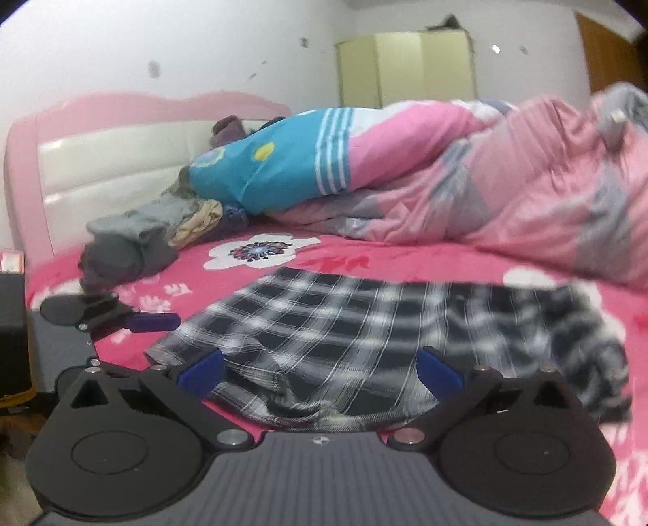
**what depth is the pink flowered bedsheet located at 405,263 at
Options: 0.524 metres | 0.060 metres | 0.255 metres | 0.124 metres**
0.524 metres

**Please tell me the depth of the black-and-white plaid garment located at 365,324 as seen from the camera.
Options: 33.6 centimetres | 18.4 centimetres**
33.6 centimetres

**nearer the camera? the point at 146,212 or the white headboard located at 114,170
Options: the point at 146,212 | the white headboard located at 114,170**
the point at 146,212

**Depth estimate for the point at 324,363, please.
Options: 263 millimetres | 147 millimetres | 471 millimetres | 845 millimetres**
263 millimetres

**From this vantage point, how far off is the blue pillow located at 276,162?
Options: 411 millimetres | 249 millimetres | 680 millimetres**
680 millimetres

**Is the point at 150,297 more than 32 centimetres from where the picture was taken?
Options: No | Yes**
Yes

